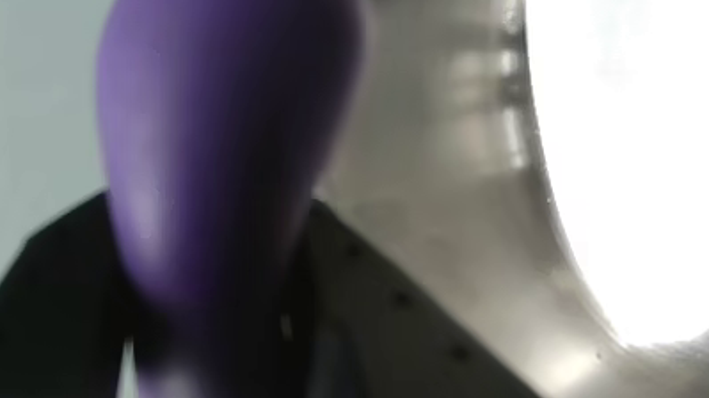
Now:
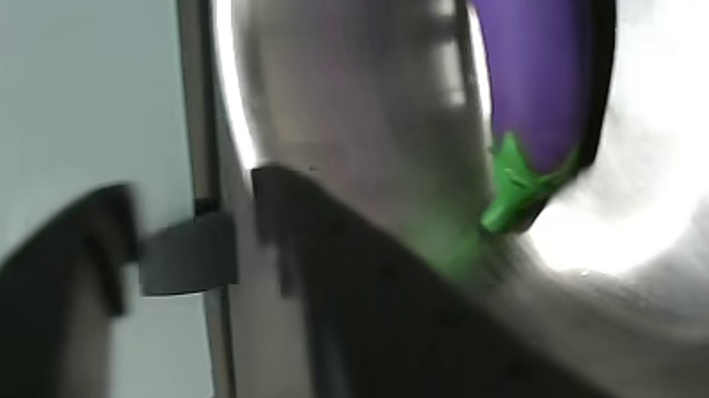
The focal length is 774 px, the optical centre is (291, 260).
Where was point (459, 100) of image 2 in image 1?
[519, 163]
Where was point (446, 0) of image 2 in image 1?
[507, 53]
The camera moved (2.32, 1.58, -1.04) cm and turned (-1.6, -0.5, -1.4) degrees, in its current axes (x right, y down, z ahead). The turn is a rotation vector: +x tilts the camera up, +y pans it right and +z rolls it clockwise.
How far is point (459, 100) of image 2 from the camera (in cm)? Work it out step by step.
In image 1: (519, 163)
Lens distortion: too large to triangulate
Depth ≈ 26.7 cm
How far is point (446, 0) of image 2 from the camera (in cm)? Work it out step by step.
In image 1: (507, 53)
Lens distortion: too large to triangulate
Depth ≈ 25.7 cm
